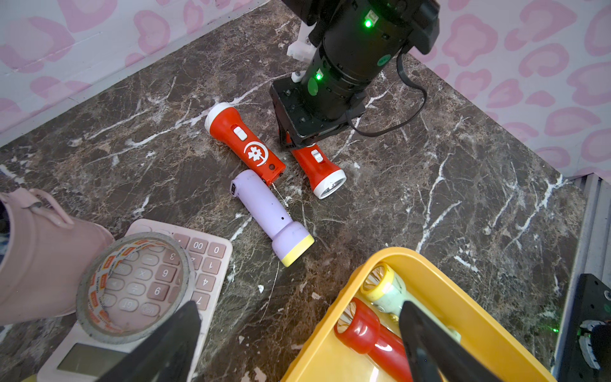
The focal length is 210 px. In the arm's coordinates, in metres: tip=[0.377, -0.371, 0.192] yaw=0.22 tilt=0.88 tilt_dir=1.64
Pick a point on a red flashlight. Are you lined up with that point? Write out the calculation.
Red flashlight: at (319, 169)
Going straight down, the gripper lands at: (274, 294)
Gap right in the picture: about 0.051 m
Gap up in the picture: about 0.139 m
Picture right, in the arm's axes = (cos(yaw), sin(yaw)) = (cos(0.22), sin(0.22)) = (0.976, 0.218)
Picture up, in the arm's axes = (-sin(yaw), cos(yaw)) = (-0.218, 0.976)
Move = gap right * picture right + gap up * picture up = 0.051 * (0.976, 0.218) + 0.139 * (-0.218, 0.976) = (0.019, 0.147) m
Goal = tip + move = (0.377, -0.371) + (0.019, 0.147) = (0.396, -0.224) m
Length of the move = sqrt(0.019^2 + 0.147^2) = 0.148 m
Lined up (within 0.02 m)? 0.148 >= 0.02, so no
